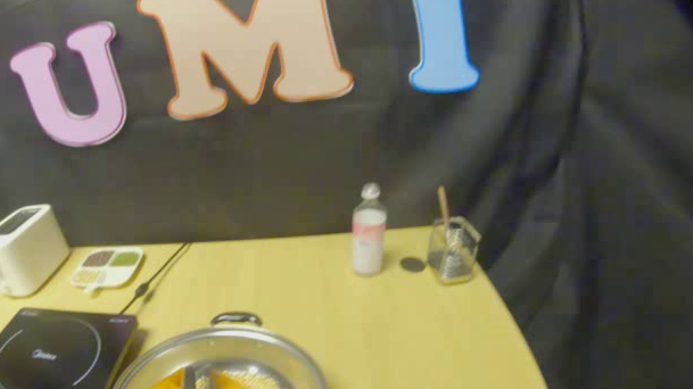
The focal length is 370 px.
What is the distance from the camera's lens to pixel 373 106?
75.6 centimetres

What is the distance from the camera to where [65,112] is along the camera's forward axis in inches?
22.17

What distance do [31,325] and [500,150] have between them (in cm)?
105.8

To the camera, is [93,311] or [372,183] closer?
[93,311]

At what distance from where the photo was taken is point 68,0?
1.564ft

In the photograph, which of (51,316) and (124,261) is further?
(124,261)

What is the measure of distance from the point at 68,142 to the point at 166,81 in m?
0.259

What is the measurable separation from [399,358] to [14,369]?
0.602 metres

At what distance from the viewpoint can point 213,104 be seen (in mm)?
687

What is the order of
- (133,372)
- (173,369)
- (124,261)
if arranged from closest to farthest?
1. (133,372)
2. (173,369)
3. (124,261)

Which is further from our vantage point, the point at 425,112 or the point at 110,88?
the point at 425,112

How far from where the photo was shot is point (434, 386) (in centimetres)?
46.7

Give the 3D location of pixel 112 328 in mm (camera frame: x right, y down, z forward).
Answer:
(-355, 245, 451)

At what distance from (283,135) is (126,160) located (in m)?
0.349

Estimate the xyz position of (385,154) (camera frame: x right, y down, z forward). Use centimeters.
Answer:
(9.0, -9.9, 80.8)

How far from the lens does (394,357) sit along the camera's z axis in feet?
1.717

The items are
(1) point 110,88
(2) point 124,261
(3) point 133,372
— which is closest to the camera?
(3) point 133,372

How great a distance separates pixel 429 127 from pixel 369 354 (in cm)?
53.2

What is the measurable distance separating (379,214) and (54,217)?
729mm

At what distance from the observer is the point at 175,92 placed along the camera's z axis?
25.83 inches

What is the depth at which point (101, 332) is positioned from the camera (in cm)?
43.6

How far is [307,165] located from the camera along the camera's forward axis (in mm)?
788

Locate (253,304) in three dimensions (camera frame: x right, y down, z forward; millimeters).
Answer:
(-163, 230, 629)
